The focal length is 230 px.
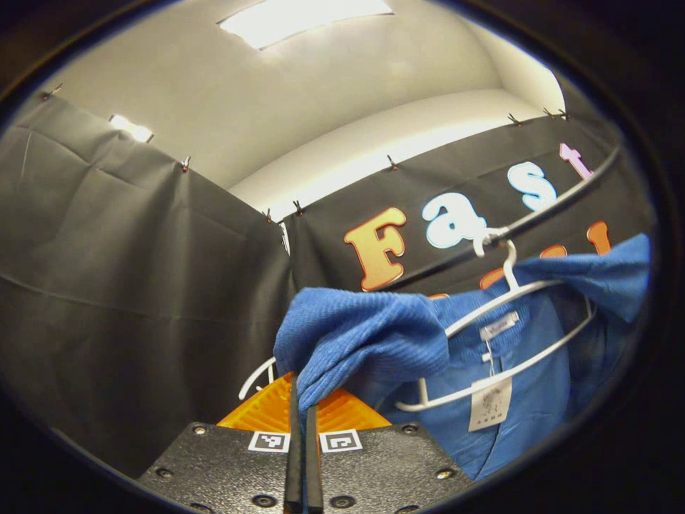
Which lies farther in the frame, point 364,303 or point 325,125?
point 325,125

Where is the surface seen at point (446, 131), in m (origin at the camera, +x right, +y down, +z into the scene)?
(0.879, -1.114, 1.431)

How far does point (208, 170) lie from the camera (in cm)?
183.4

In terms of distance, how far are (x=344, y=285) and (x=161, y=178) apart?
83.9cm

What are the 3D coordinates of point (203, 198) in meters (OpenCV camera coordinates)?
(-0.513, -0.255, 0.717)

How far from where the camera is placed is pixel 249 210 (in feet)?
3.212

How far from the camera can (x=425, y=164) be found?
0.891 m

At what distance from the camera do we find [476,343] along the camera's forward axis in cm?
19.3

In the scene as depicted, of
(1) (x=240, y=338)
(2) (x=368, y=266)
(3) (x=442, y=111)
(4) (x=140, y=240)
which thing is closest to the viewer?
(4) (x=140, y=240)

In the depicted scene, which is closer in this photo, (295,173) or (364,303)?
(364,303)

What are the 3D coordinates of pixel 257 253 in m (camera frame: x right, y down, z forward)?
(-0.348, -0.016, 0.897)

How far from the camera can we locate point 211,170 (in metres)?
1.864

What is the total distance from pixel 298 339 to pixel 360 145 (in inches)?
78.34

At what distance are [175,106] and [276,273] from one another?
1676 millimetres

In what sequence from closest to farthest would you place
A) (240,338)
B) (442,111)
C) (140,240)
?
(140,240)
(240,338)
(442,111)

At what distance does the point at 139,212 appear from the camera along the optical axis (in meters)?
0.433

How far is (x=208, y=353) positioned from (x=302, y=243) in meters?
0.741

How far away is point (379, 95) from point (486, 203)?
166.6cm

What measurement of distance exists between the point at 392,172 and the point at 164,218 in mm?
936

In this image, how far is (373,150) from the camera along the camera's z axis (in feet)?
5.529

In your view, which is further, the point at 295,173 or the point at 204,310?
the point at 295,173

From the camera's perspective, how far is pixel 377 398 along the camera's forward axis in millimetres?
125

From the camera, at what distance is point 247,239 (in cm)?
87.5
